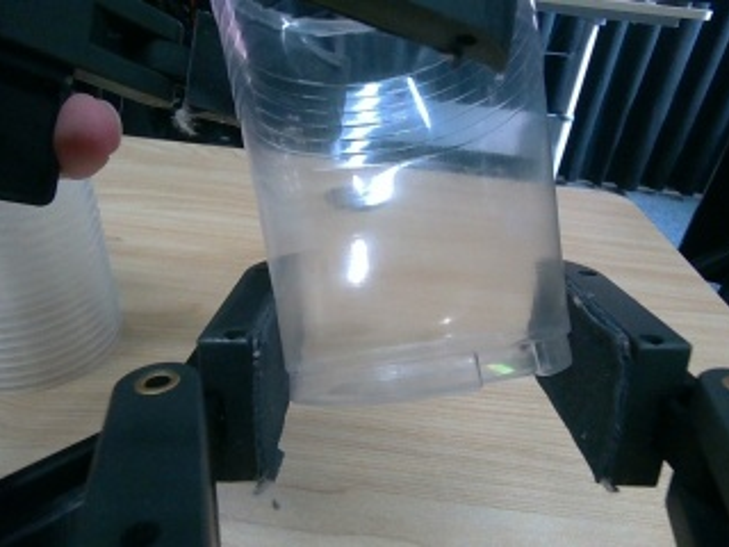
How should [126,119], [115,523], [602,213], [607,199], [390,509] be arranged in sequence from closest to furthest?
[115,523], [390,509], [602,213], [607,199], [126,119]

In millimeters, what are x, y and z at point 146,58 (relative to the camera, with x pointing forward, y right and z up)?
(88, -39, 39)

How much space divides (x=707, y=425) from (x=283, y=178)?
71 mm

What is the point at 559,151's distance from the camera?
155.4cm

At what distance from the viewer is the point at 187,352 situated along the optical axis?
0.23 m

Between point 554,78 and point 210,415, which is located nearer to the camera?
point 210,415

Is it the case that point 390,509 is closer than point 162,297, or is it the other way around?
point 390,509

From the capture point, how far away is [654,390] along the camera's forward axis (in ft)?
0.25

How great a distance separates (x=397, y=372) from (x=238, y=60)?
5.7 cm

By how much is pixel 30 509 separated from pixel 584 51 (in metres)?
1.66

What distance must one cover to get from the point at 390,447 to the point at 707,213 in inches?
49.89

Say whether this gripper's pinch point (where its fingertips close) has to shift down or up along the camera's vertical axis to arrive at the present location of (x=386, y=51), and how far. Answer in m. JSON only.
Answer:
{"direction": "up", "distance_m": 0.043}

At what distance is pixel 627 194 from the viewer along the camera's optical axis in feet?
6.65

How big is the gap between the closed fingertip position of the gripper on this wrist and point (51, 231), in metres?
0.15

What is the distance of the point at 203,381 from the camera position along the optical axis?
74 mm

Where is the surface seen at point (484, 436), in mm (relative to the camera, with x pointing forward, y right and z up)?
(207, 50, -69)

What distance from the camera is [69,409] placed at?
20.0 cm

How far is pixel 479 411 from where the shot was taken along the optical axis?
219 mm

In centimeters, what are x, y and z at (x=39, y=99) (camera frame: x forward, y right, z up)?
(10.8, -7.1, 3.8)

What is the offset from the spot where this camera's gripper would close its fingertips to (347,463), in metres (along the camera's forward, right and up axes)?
(0.078, -0.016, -0.065)

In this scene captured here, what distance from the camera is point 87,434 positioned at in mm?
191

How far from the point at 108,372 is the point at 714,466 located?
0.22 meters

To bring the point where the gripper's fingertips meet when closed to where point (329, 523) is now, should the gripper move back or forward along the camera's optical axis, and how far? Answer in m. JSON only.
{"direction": "forward", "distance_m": 0.058}

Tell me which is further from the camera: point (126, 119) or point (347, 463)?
point (126, 119)

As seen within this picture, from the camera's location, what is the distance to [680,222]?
1837 mm

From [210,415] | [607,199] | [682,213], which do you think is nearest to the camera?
[210,415]

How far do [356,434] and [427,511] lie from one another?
42 millimetres
